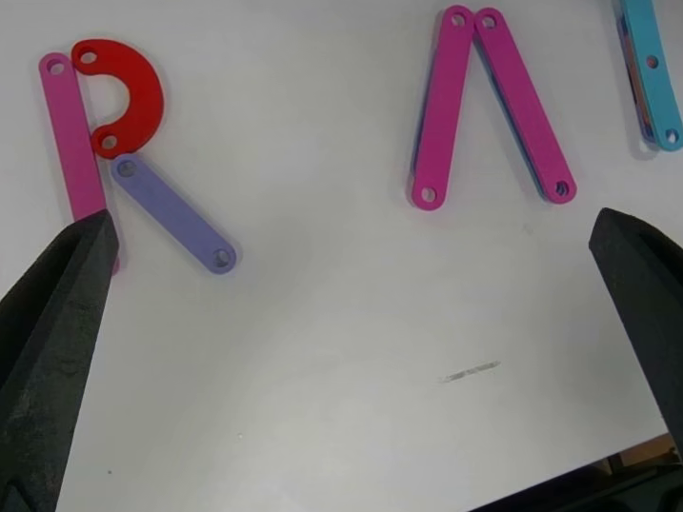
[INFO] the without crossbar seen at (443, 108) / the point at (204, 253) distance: 16.5 cm
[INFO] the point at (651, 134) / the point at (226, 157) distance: 27.2 cm
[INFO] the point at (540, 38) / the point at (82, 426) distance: 36.3 cm
